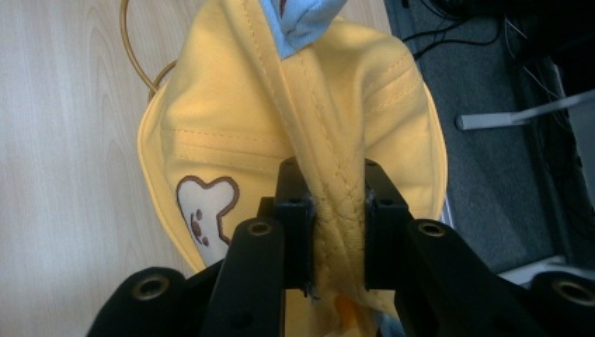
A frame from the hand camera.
Tell me the distance between the camera and the surface at [28, 183]. [centimetres] Format: JSON
Answer: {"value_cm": 33.9}
What is the depth value of the surface at [480, 51] in centimetres? Format: JSON
Answer: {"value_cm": 159.7}
Is the surface at [174, 55] farther from the camera than the surface at [251, 159], or is it the other way around? Format: JSON
Answer: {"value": "surface at [174, 55]"}
distance the surface at [28, 183] and the surface at [368, 223]
[centimetres] Format: JSON
Answer: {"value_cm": 41.1}
Which is farther away in this picture, the surface at [368, 223] or the surface at [490, 124]? Format: JSON
Answer: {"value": "surface at [490, 124]"}
What's the as-the-crow-flies distance from the surface at [251, 159] to the surface at [490, 124] in centimetres? Format: JSON
Answer: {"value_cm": 168.8}
